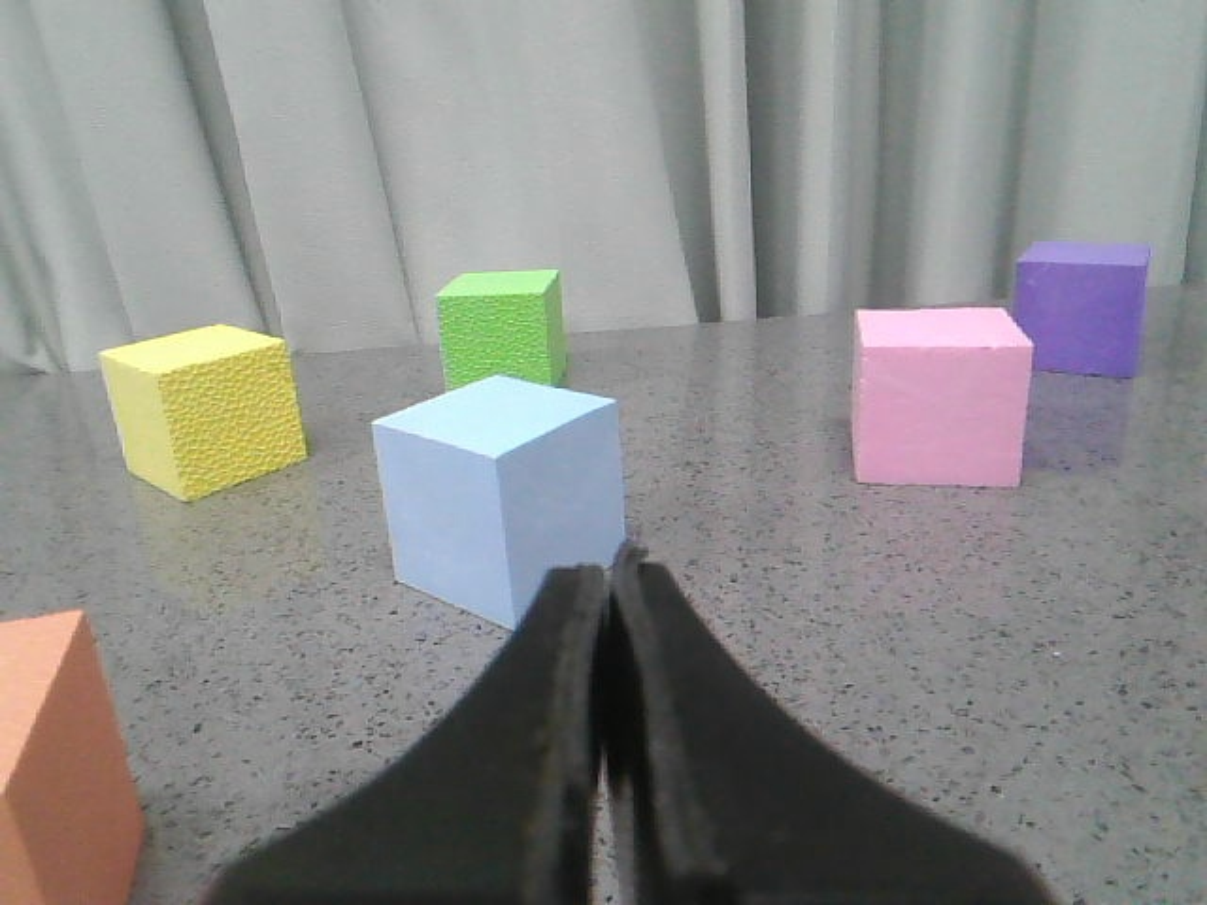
Query: If a cover slid in from the right edge of the image, would the pink cube at [940, 385] be hidden before or after the blue block at [500, 472]?
Result: before
Query: From the point of view of a person staring straight into this camera, is the yellow cube at [202, 400] toward their left or right?
Result: right
Query: Measuring x from the photo's centre, increasing to the left, is the light purple cube at [1079, 291]'s horizontal error negative or positive?
Result: negative
Query: Which side of the blue block at [500, 472] is the pink cube at [940, 385] on, right or left?
Result: right
Query: With two side-by-side cameras at this spot, which would have the smaller pixel offset between views: the orange cube at [68, 800] or the blue block at [500, 472]?
Result: the blue block
Query: If I flick the yellow cube at [202, 400] sideways toward whichever left-or-right border of the image is farthest, does it go right or left?
Result: right
